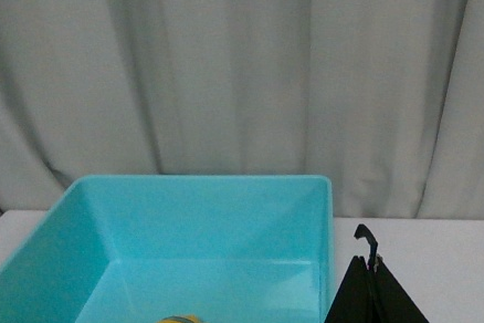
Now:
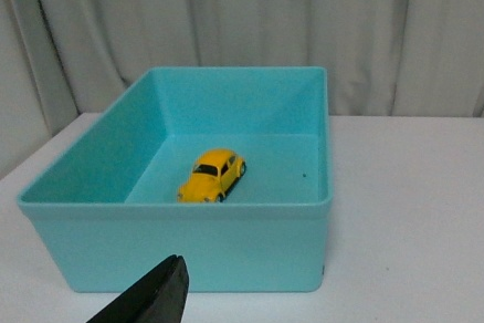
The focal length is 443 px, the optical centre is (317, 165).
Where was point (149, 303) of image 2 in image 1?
on the gripper
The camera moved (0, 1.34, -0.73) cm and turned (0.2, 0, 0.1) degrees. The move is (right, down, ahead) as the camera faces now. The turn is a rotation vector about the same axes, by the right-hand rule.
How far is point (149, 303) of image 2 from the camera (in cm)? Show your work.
In image 1: it moves with the camera, so can't triangulate
Depth by eye: about 8.1 cm
